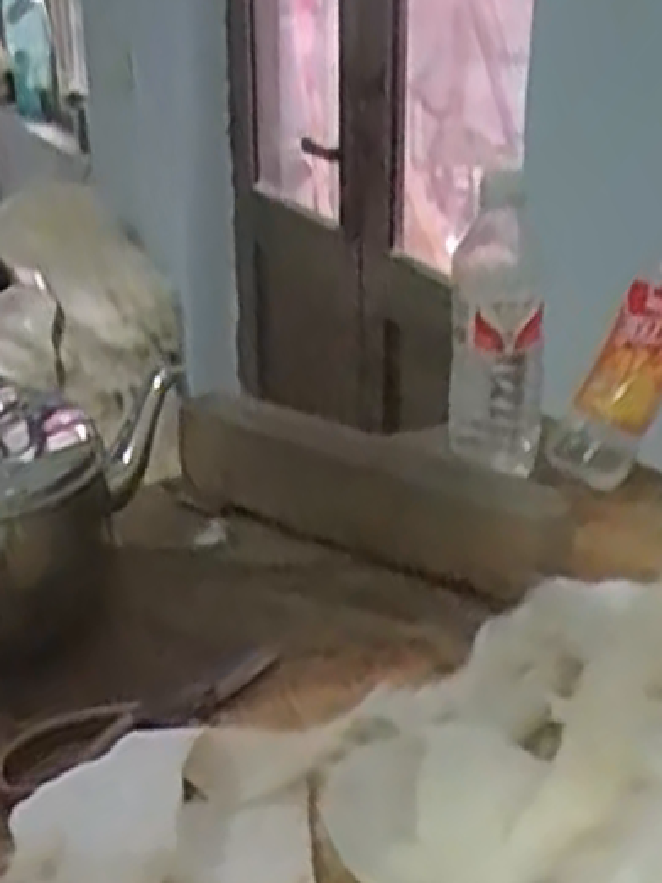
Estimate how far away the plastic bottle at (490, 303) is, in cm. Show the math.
Opposite edges: (500, 168), (494, 470)
Physical span ≈ 22.2 cm
Span in pixels = sqrt((500 - 494)^2 + (470 - 168)^2) = 302 px
Focal length ≈ 1340 px
Depth = focal length * physical span / span in pixels = 1340 * 22.2 / 302 = 98.5 cm
